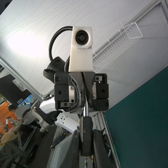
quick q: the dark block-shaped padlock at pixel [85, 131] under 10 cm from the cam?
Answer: Yes.
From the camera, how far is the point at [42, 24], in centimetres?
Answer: 60.2 cm.
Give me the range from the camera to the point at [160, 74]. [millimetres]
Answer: 659 mm.
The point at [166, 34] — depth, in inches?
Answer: 24.5 in.
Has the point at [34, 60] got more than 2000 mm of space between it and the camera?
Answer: No.
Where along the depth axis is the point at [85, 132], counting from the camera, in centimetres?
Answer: 8.4 cm.
